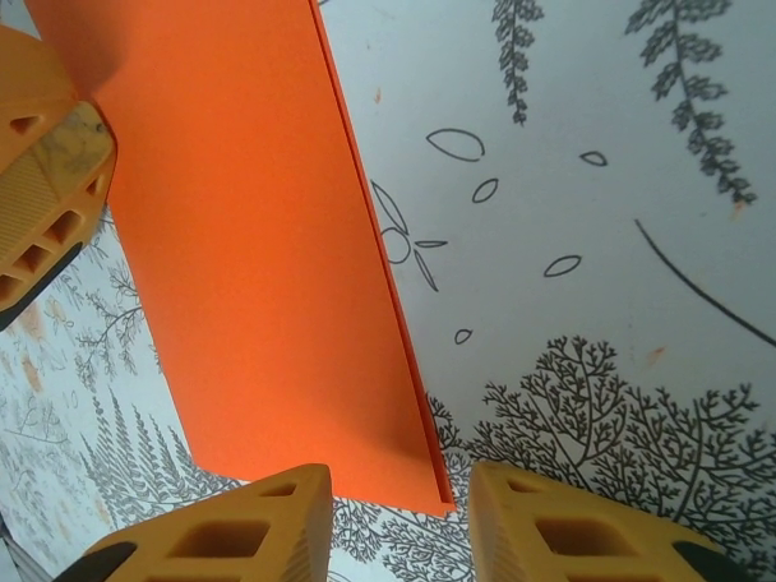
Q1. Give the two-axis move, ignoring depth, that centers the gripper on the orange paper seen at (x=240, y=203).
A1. 1.4 inches to the left / 1.7 inches up.

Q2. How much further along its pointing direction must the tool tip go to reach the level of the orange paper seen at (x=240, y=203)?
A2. 1.5 inches.

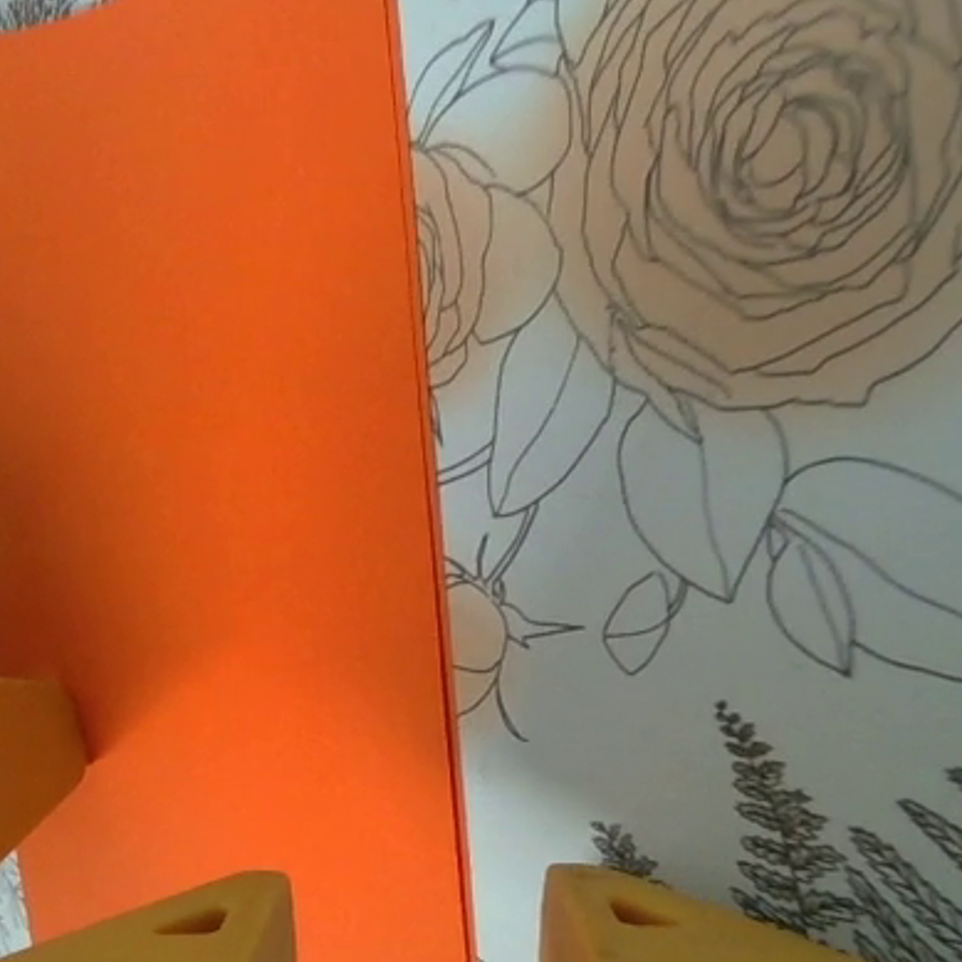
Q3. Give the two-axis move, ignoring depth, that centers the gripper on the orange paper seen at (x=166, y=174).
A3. 1.3 inches to the left / 2.4 inches up.

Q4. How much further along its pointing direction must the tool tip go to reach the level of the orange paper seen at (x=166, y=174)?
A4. 2.5 inches.

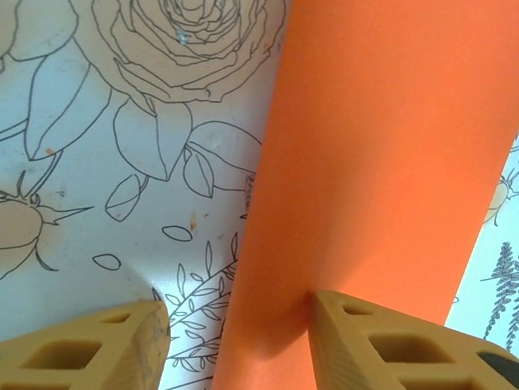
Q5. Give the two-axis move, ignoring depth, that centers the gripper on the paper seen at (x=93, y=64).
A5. 1.0 inches to the left / 2.3 inches up.

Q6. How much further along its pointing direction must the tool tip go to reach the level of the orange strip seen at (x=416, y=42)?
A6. 0.8 inches.

